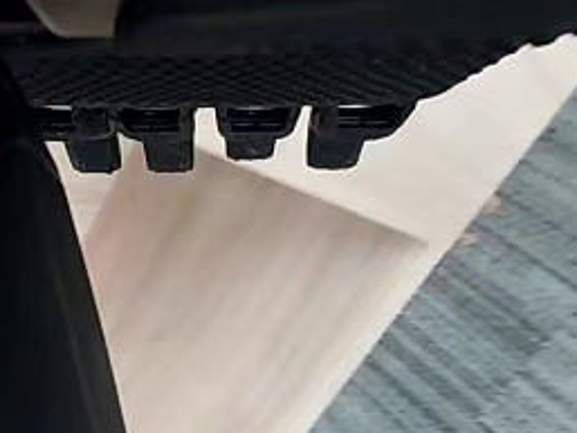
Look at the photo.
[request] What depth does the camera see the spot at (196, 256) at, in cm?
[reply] 70.7 cm
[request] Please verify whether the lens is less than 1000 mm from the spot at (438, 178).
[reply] Yep
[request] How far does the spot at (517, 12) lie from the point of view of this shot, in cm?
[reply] 6.8 cm
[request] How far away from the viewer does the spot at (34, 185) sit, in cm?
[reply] 6.0 cm
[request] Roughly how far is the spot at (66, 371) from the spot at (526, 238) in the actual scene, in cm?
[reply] 59.7 cm
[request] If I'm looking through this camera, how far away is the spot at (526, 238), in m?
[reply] 0.613 m
